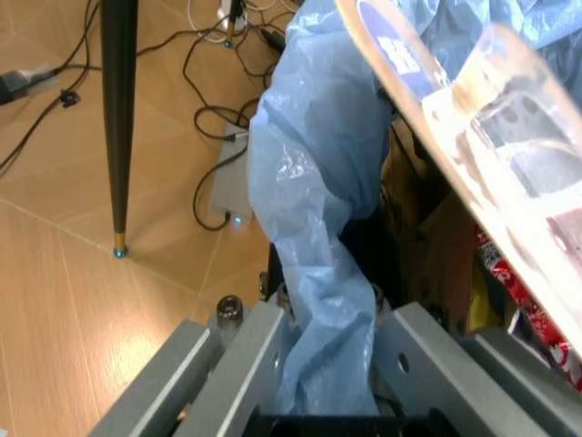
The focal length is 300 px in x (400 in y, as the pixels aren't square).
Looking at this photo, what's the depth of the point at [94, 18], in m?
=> 1.046
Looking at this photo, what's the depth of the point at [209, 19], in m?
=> 1.222
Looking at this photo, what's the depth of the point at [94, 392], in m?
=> 0.666
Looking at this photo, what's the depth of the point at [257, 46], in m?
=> 1.253
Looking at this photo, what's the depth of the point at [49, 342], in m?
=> 0.673
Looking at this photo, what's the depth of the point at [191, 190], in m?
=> 0.919
